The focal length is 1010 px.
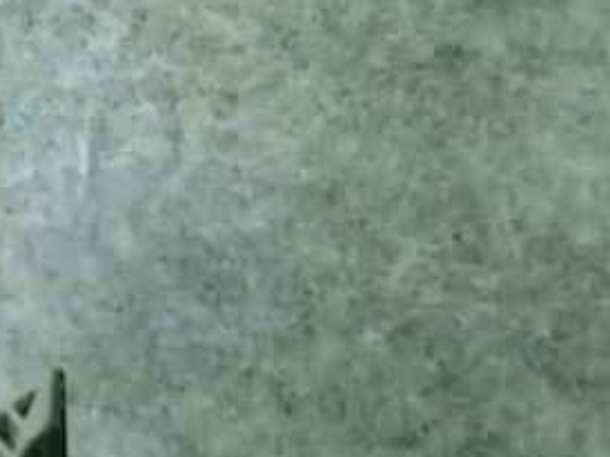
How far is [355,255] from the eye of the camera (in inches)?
5.50

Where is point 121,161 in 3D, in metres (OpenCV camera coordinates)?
(-0.025, -0.009, 0.134)

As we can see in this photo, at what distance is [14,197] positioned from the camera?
0.132 metres

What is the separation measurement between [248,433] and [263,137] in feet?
0.134

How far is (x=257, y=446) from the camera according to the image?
14.0 centimetres

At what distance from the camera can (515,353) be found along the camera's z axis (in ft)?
0.473

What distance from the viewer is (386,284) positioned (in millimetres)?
141

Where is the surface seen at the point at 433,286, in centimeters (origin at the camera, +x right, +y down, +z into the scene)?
(1.7, 0.8, 14.2)

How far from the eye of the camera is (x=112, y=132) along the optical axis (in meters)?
0.134

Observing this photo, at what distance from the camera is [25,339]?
133 millimetres

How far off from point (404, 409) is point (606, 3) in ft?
0.201

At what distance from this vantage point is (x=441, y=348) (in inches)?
5.61

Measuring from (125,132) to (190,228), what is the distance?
0.051ft

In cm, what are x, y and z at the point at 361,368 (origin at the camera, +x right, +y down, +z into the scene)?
(0.8, 1.9, 14.1)

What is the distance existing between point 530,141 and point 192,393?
0.188 ft

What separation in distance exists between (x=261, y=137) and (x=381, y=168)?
17 mm

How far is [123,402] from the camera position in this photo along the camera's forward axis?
5.36 inches

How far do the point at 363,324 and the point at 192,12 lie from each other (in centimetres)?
4.8
